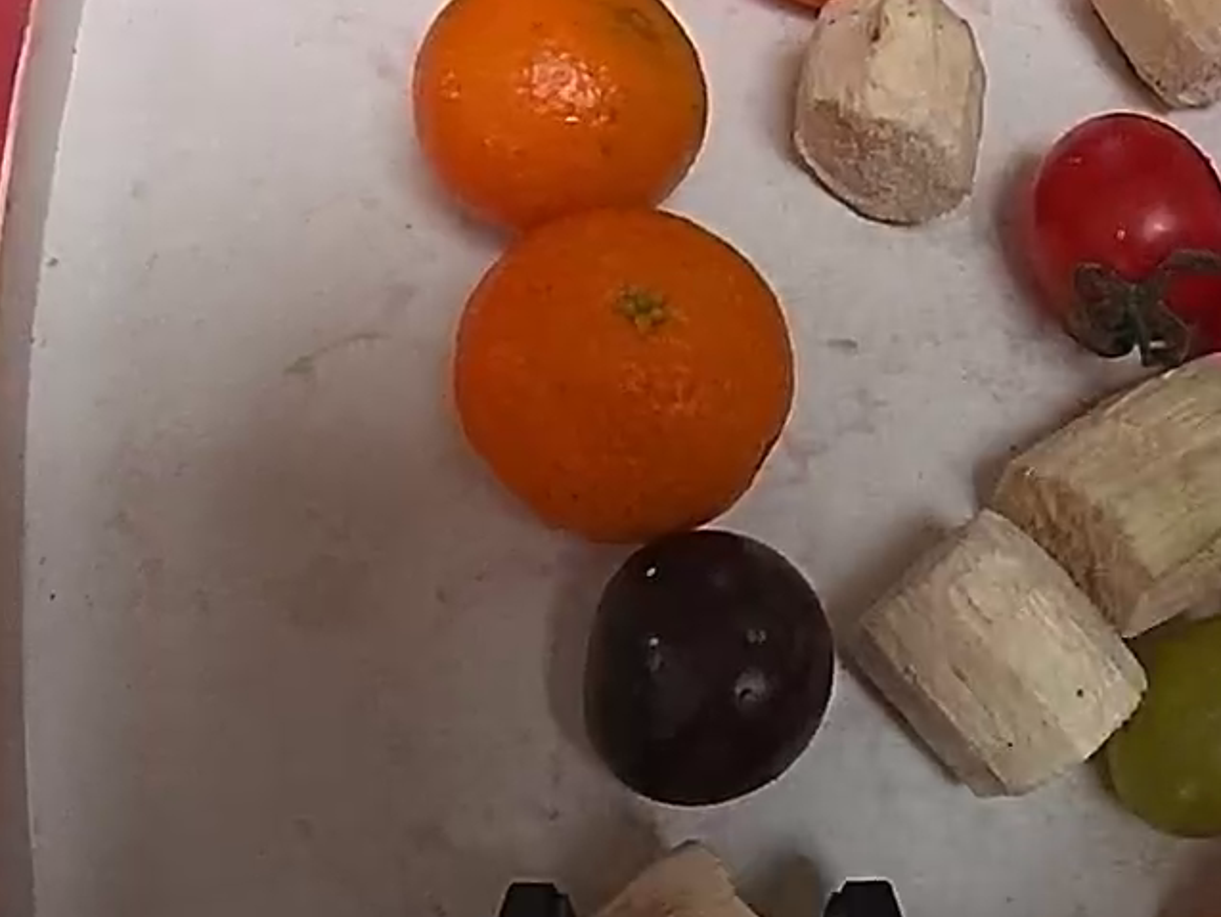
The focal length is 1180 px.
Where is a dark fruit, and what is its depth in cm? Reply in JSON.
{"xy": [707, 657], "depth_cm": 11.5}
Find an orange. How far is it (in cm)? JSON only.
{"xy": [621, 355], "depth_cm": 11.3}
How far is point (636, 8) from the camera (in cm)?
12.2
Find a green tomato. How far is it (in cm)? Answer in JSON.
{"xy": [1216, 743], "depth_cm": 13.2}
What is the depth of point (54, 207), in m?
0.136
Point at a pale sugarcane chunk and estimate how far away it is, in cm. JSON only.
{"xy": [982, 648], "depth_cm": 12.1}
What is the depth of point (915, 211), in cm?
15.0
